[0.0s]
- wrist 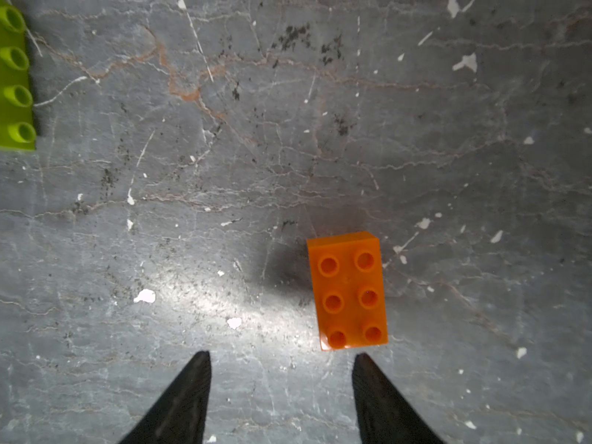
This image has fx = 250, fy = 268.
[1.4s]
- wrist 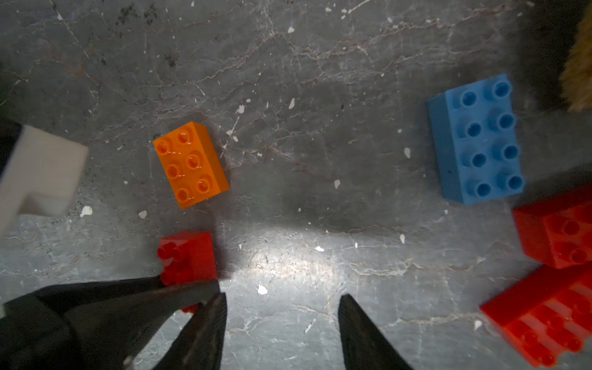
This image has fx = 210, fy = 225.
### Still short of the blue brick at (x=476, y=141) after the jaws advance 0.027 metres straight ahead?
Yes

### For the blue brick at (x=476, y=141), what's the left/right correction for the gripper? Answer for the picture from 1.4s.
Looks like 0.109 metres to the right.

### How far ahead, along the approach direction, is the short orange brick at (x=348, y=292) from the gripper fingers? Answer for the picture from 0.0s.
The short orange brick at (x=348, y=292) is 0.026 metres ahead.

